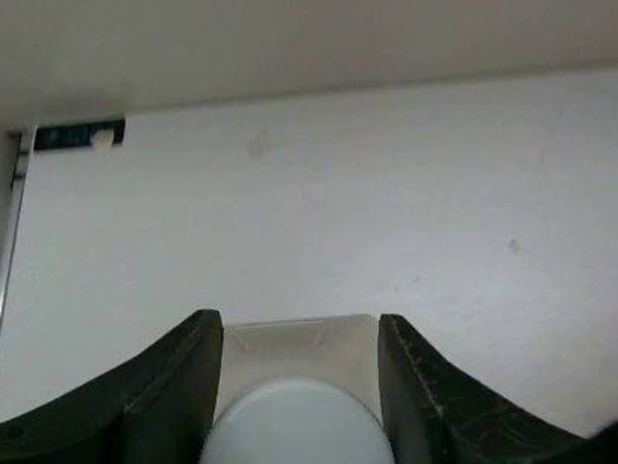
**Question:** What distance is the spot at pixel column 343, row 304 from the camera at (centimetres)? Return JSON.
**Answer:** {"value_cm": 53.0}

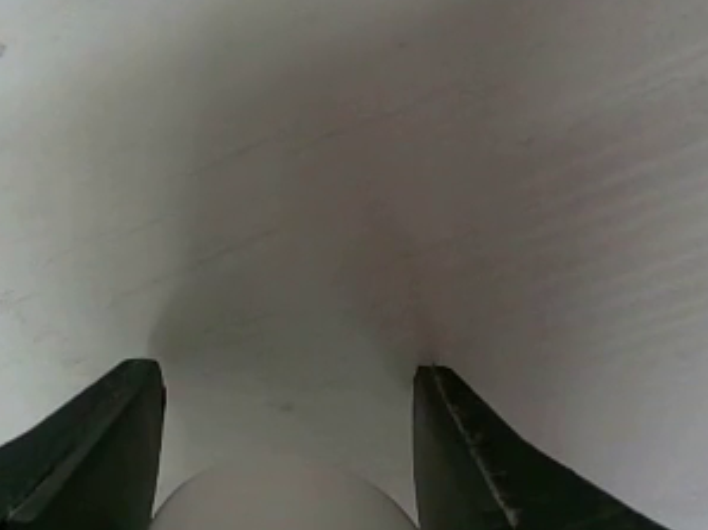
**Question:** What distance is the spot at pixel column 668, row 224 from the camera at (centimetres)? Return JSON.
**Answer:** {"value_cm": 12.8}

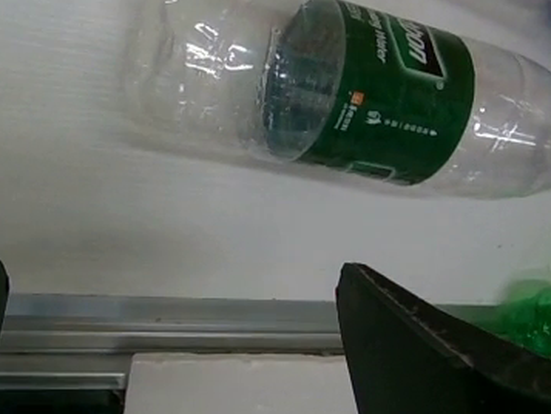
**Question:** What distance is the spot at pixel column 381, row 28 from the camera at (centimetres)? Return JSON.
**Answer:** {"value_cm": 21.5}

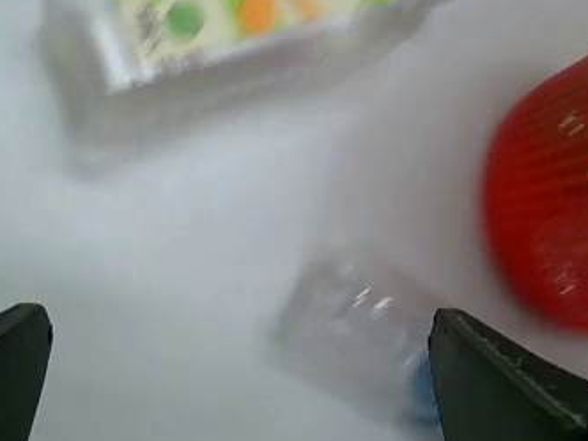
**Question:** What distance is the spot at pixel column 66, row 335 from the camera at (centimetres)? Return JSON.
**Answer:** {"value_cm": 35.2}

